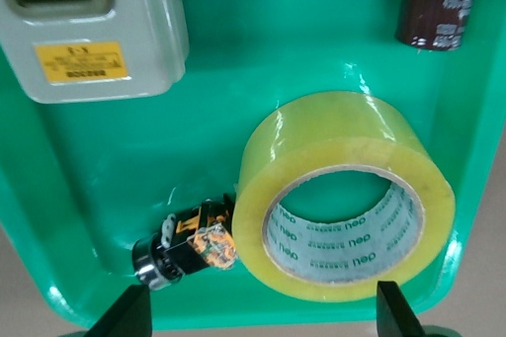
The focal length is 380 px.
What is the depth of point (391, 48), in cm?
18.7
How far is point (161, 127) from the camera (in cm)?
20.4
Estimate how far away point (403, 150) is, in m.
0.165
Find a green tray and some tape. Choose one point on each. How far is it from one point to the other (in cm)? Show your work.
Green tray: at (79, 180), depth ≈ 22.0 cm
Tape: at (327, 133), depth ≈ 16.6 cm
Offset in the image plane ≈ 14.0 cm
Depth offset = 22.0 - 16.6 = 5.4 cm
Total distance = √(offset in the image plane² + depth offset²) = √(14.0² + 5.4²) = 15.0 cm
